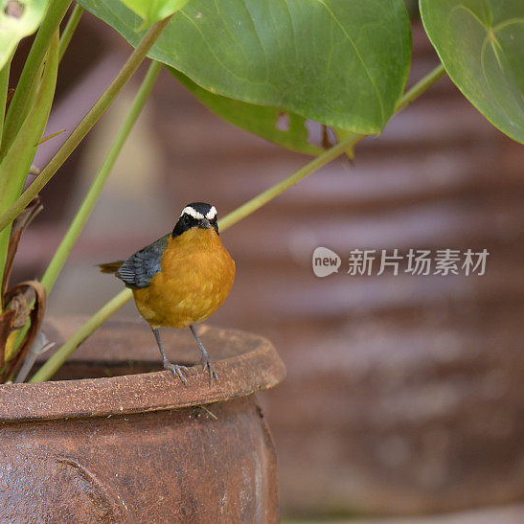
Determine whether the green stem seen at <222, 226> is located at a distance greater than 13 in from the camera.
Yes.
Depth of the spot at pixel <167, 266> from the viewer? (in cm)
79.8 cm from the camera.
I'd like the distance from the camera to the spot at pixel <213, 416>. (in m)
The spot at pixel <213, 416> sits about 0.667 m away.
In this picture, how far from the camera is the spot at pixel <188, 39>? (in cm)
Somewhere near 65.9 cm.
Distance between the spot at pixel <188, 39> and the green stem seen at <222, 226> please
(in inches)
Straight line: 5.4 in.
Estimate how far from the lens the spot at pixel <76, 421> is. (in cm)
The spot at pixel <76, 421> sits about 62.4 cm away.
